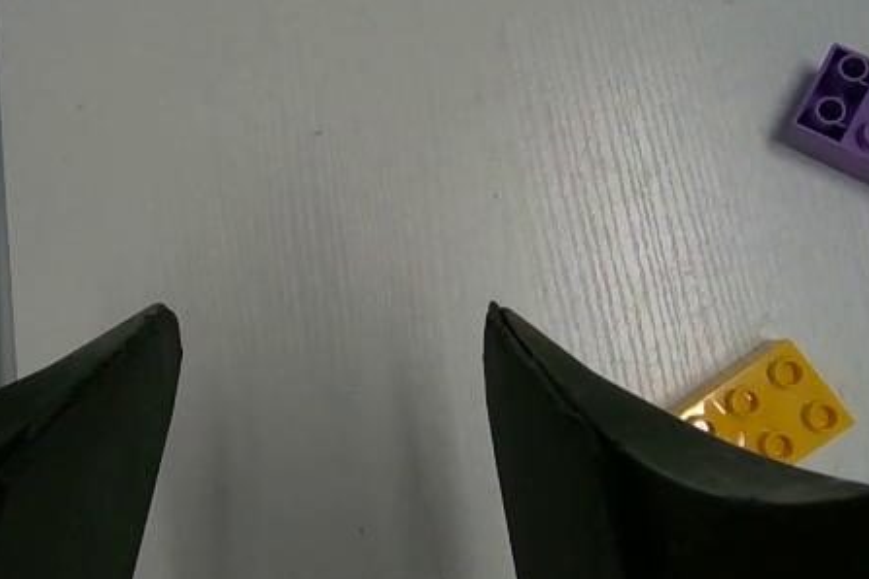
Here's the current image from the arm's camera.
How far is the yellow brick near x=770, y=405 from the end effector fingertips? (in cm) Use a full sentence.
From the fingertips, the distance to the yellow brick near x=770, y=405 comes to 16.4 centimetres.

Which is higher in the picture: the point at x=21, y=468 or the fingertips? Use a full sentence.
The fingertips are higher in the picture.

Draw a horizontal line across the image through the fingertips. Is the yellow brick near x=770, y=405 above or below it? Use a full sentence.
In the image, the yellow brick near x=770, y=405 is below the fingertips.

